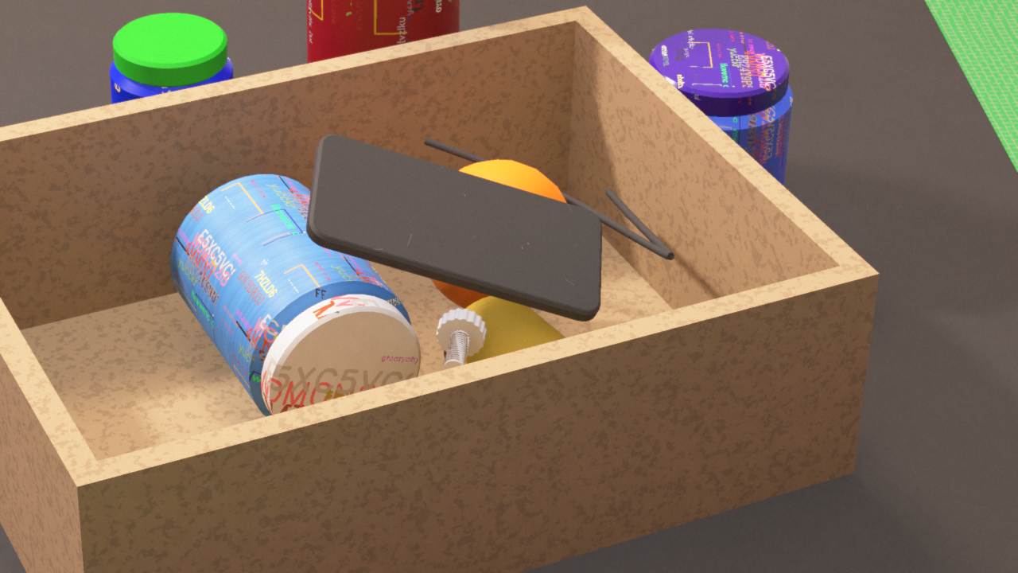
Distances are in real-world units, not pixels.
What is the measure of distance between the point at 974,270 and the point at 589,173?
0.736 feet

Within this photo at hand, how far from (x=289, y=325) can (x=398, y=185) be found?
0.088m

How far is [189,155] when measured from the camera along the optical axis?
1380 mm

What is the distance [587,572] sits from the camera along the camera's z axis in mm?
1240

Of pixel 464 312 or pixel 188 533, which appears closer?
pixel 188 533

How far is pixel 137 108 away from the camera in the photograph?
1.355m

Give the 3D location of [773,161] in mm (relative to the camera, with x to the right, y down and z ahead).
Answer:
(145, -69, 1430)

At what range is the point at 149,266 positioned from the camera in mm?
1405

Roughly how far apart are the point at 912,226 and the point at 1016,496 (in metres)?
0.252

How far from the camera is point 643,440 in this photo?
1.230 metres

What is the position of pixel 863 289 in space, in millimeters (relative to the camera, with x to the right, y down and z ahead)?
(169, 1, 1245)

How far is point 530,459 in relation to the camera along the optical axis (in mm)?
1202

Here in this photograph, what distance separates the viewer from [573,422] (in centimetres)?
120.3

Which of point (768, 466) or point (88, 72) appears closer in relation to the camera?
point (768, 466)

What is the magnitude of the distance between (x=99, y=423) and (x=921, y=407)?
425 millimetres

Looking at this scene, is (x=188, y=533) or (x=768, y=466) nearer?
(x=188, y=533)

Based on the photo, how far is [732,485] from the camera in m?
1.275
